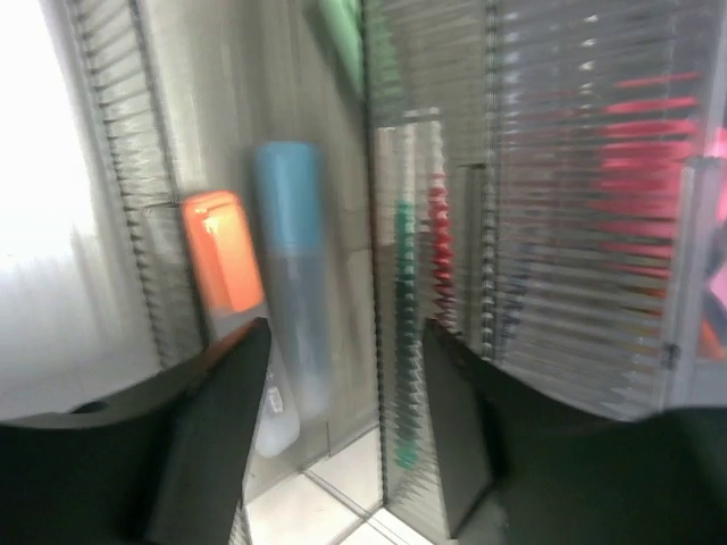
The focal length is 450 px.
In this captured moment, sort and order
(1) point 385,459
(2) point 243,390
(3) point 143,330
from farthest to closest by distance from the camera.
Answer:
(1) point 385,459
(3) point 143,330
(2) point 243,390

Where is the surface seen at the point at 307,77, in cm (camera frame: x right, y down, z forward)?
(-2.6, -9.3, 20.4)

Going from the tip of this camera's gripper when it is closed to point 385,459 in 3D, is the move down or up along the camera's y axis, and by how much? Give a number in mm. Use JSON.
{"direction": "down", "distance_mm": 61}

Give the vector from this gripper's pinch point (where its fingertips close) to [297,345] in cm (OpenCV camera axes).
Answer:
(-2.6, 1.6, 6.9)

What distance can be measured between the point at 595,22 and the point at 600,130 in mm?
23

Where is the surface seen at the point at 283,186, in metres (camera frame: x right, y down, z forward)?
(-0.035, -0.040, 0.191)

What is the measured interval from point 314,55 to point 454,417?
177 millimetres

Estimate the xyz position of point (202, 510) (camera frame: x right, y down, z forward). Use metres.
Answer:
(-0.033, 0.048, 0.091)

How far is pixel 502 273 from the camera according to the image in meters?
0.13

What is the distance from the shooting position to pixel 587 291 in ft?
0.37

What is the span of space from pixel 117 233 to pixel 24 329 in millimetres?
43

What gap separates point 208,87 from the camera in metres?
0.17

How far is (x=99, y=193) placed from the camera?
0.505 feet

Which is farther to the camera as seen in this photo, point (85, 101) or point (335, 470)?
point (335, 470)

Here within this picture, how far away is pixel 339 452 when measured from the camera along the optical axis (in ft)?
0.82

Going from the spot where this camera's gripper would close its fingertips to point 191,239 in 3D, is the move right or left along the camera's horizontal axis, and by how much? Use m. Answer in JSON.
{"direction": "left", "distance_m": 0.056}

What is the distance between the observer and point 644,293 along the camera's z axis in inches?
4.03

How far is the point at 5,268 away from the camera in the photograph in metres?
0.14

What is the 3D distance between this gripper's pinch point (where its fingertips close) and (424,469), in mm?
71

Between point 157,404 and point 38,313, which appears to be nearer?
point 157,404

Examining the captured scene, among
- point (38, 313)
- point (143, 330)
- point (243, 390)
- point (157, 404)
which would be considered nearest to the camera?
point (157, 404)

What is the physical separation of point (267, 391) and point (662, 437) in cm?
17.3

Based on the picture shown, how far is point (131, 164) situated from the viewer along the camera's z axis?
0.16 meters

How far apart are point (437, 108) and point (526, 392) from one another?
0.292ft

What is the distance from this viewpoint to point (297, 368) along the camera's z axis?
0.727 feet

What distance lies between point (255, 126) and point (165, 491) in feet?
0.51

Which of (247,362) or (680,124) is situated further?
(247,362)
